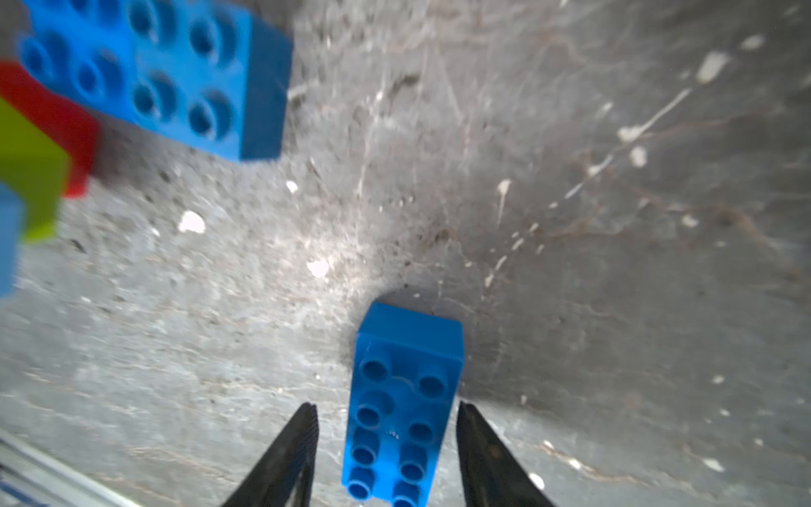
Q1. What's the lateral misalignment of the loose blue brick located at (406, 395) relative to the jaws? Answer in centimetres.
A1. 0.4 cm to the right

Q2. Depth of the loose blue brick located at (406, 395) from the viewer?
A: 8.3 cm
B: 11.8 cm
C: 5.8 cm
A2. A

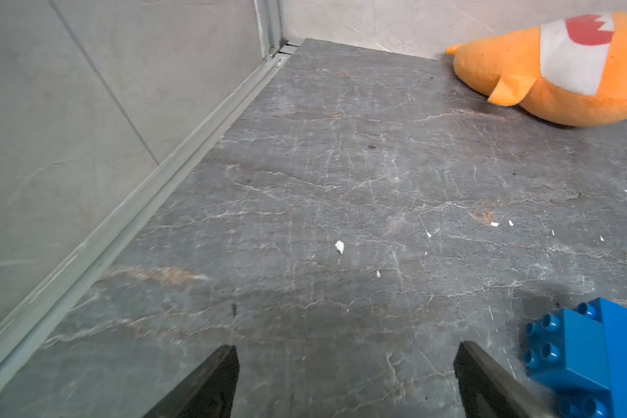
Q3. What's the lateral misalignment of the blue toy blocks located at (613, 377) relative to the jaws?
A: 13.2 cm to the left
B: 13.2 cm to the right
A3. B

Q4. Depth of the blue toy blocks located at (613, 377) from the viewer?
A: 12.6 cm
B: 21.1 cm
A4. A

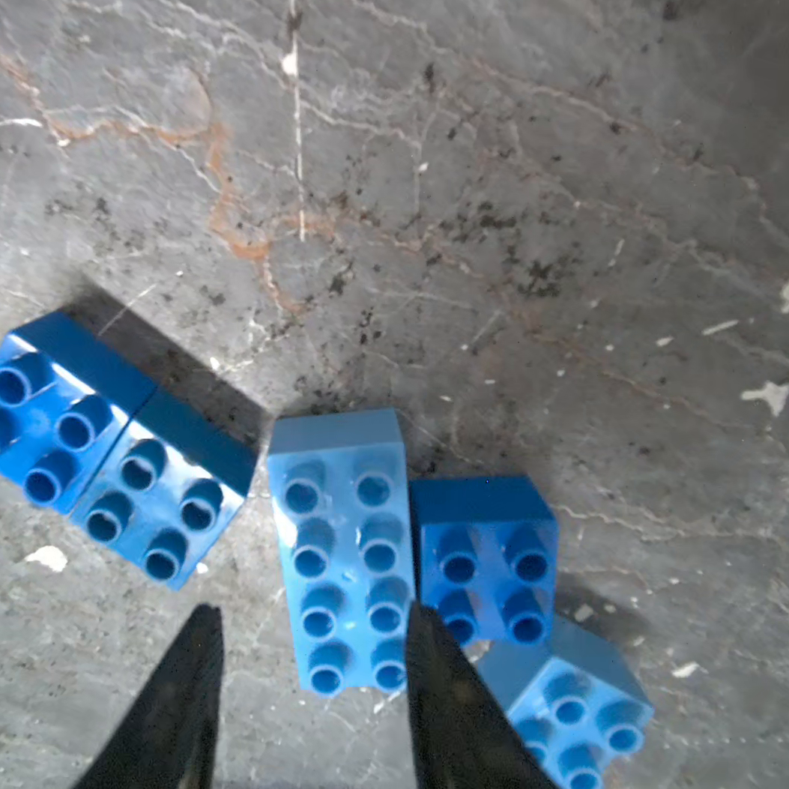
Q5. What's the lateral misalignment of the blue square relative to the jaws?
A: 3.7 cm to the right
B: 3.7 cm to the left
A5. A

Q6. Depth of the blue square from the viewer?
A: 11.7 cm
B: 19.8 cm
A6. A

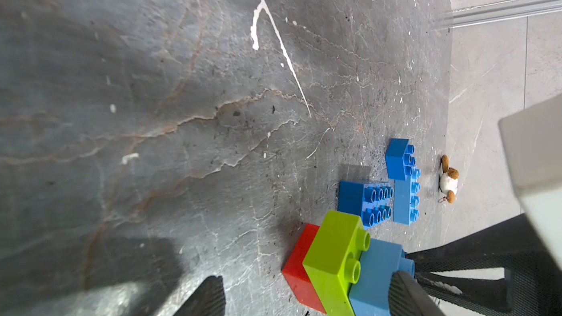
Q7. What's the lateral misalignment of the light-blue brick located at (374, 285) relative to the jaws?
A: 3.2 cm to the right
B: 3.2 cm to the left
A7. A

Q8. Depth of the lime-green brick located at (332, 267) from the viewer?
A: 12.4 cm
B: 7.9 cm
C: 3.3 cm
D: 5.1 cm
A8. A

